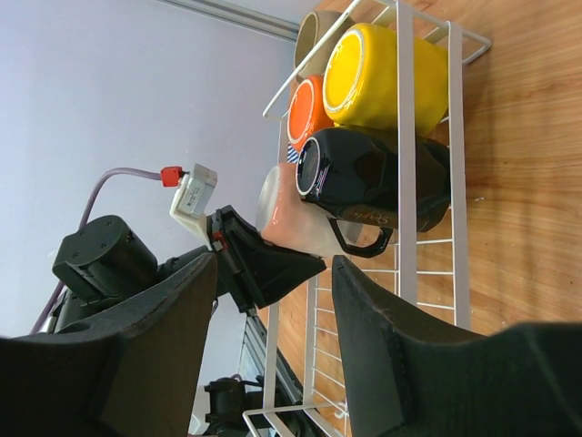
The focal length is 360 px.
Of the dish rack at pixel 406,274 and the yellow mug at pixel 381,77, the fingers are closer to the dish rack.
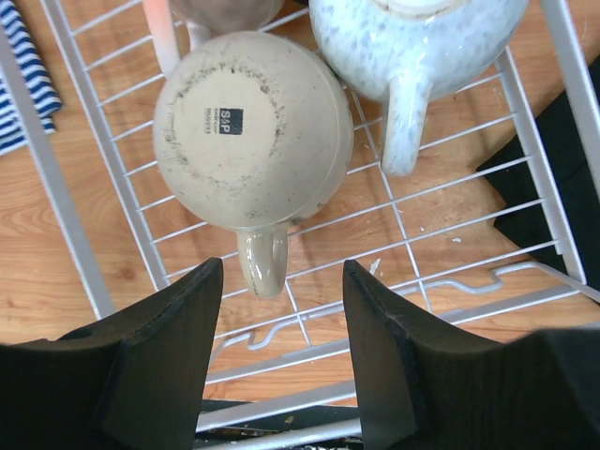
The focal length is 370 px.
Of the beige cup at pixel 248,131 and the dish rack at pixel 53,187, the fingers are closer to the beige cup.
